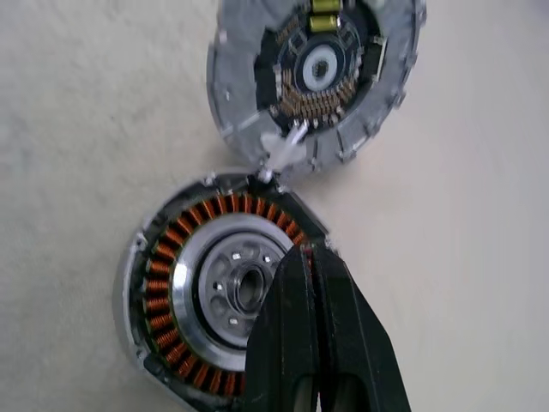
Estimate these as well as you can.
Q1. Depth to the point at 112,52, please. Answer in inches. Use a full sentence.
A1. The distance between the lens and the point at 112,52 is 5.7 inches.

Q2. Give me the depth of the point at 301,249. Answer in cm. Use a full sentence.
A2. From the viewpoint of this photo, the point at 301,249 is 9.2 centimetres away.

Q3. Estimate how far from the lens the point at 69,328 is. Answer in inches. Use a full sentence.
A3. Relative to the camera, the point at 69,328 sits at a depth of 4.3 inches.

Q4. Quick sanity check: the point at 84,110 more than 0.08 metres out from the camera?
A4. yes

